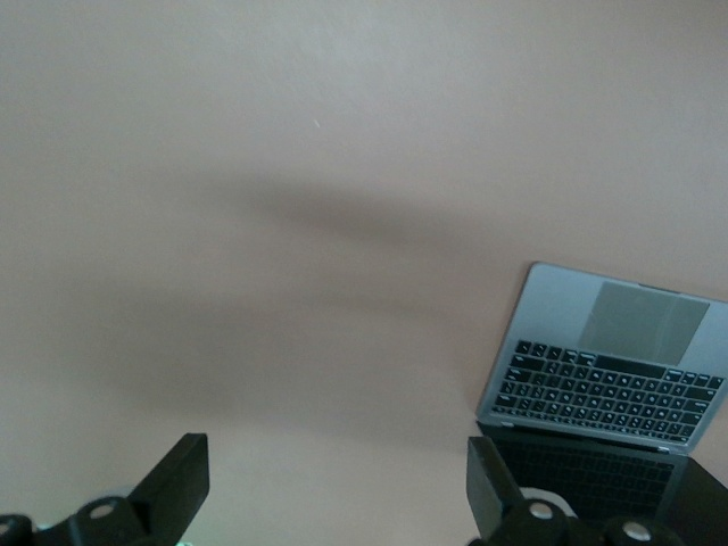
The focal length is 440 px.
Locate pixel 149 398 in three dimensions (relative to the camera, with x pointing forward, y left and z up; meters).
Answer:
(0.508, 0.253, -0.140)

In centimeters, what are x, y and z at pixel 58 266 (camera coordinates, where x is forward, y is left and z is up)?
(44.9, 31.8, 1.2)

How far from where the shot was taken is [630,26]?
396 millimetres

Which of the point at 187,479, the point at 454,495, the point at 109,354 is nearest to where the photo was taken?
the point at 187,479

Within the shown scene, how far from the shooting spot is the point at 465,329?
496mm

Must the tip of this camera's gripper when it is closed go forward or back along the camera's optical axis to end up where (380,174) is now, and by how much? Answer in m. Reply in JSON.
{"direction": "forward", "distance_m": 0.268}

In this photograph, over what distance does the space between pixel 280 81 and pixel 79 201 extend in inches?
9.05

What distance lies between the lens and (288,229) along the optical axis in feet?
1.47

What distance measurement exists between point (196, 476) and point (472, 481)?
0.09m

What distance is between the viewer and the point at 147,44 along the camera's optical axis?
38.3cm

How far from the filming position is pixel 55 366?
1.603ft

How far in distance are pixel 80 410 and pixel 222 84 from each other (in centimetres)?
40.3

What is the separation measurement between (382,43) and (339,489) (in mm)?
517

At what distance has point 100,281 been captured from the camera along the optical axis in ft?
1.50

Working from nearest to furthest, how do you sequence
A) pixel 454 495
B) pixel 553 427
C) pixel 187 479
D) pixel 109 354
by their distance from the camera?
pixel 187 479, pixel 109 354, pixel 553 427, pixel 454 495

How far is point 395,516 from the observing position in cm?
58.9

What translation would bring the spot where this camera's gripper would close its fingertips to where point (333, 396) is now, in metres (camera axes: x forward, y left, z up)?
(0.354, 0.029, -0.077)

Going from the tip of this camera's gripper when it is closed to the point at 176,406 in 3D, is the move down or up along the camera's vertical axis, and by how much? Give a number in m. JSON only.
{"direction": "down", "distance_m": 0.089}

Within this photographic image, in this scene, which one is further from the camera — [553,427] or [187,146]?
[553,427]

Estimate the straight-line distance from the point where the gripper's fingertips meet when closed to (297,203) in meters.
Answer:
0.31

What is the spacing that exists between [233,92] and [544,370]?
446 millimetres

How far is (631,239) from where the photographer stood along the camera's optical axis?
1.536ft

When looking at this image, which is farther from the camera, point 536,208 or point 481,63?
point 536,208

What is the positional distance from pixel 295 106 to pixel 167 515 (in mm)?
364

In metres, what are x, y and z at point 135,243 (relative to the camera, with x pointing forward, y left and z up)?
(0.445, 0.235, 0.034)

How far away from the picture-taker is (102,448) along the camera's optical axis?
0.53 metres

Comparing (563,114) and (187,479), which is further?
(563,114)
